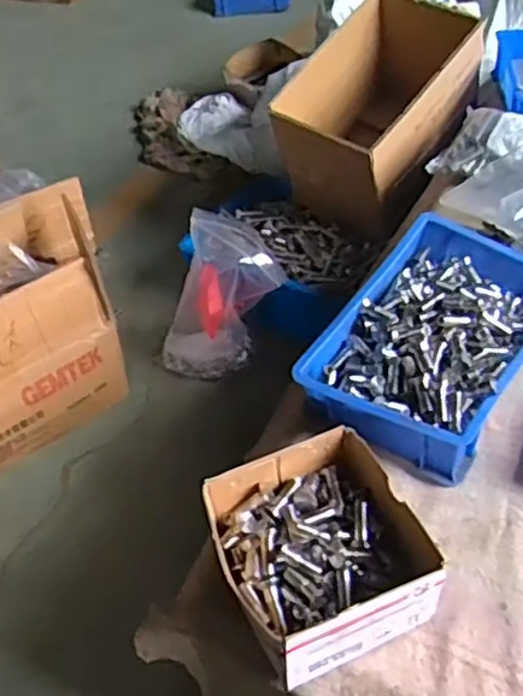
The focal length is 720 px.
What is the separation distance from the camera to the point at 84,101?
2.074 meters

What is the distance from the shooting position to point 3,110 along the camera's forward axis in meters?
2.123

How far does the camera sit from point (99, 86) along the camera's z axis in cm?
215.5

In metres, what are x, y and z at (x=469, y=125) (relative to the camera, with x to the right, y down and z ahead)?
(0.301, -0.323, 1.021)

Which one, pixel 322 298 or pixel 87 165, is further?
pixel 87 165

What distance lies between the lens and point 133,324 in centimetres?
131.9

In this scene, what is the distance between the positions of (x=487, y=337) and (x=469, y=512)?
16.4 centimetres

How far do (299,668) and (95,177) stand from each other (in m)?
1.452

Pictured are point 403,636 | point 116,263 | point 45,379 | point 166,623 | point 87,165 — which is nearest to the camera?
point 403,636

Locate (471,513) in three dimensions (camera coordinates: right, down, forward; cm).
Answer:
(18.3, 14.4, 62.5)

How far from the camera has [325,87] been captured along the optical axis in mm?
1198

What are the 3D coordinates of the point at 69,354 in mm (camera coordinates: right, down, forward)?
(-278, 9, 1046)

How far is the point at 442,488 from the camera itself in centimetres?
64.6

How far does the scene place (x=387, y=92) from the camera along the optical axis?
1.290 metres

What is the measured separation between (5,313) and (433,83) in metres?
0.719

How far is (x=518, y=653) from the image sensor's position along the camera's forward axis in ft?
1.781

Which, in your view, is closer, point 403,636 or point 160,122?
point 403,636

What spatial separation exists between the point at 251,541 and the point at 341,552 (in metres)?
0.072

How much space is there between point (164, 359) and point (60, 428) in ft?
0.682

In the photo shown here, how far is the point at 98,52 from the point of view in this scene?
2.351 metres

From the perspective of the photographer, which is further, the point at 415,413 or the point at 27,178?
the point at 27,178

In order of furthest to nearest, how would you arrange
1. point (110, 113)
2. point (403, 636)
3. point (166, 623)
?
1. point (110, 113)
2. point (166, 623)
3. point (403, 636)

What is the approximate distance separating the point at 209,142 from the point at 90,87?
69.8cm
